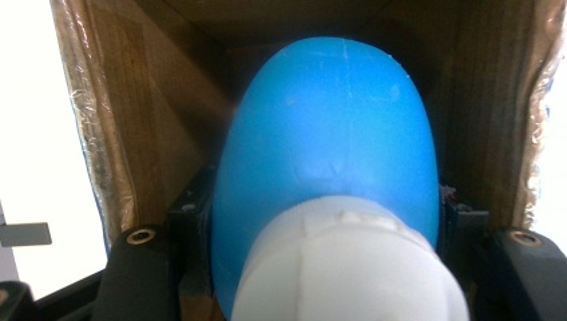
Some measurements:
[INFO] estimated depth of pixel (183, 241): 3.0 inches
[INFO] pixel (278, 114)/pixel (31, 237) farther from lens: Pixel (31, 237)
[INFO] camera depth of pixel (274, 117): 2.9 inches
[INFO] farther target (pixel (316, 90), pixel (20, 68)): Pixel (20, 68)
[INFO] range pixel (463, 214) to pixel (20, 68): 12.5 inches
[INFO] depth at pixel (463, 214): 2.9 inches
